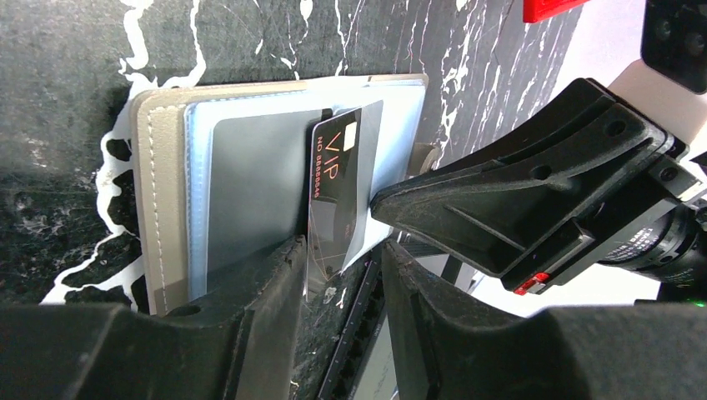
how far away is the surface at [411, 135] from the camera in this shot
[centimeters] 20.4 centimeters
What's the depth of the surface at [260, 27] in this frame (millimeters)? 108 millimeters
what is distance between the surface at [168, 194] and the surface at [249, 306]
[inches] 1.6 inches
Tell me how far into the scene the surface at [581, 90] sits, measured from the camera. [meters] 0.169 meters
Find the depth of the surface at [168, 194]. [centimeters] 9.5 centimeters
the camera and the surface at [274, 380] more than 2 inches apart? yes
